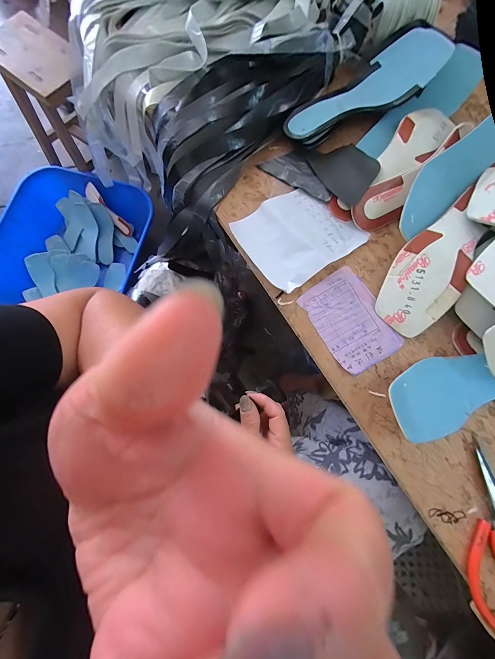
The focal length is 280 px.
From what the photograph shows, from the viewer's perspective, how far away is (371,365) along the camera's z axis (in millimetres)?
359

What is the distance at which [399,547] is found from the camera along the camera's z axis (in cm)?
41.2

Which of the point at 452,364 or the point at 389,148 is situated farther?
the point at 389,148

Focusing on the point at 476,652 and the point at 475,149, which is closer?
the point at 475,149

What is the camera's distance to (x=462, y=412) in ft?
1.098

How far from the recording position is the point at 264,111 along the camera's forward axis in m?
0.417

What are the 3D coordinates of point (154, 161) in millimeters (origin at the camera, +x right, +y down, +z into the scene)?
(-183, -329, 542)

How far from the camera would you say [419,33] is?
0.401 meters

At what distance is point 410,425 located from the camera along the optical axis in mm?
306

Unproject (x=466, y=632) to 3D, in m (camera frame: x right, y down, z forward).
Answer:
(0.659, 0.912, 0.833)

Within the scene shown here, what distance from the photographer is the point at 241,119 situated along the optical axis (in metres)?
0.406

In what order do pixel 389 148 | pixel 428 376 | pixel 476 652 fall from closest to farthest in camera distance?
pixel 428 376 < pixel 389 148 < pixel 476 652

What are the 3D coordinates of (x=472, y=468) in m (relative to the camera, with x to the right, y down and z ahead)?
(0.268, 0.166, 0.330)

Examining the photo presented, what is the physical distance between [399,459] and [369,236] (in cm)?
30.0

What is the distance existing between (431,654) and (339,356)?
115.0 cm

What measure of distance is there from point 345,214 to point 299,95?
207 mm

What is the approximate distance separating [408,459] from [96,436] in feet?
1.206

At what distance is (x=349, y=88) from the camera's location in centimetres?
43.3

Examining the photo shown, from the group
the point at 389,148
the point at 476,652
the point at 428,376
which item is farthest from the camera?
the point at 476,652

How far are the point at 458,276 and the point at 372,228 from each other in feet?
0.424

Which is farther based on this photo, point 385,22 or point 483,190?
point 385,22

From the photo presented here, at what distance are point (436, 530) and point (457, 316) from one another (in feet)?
0.850

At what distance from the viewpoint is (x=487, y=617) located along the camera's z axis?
0.289m
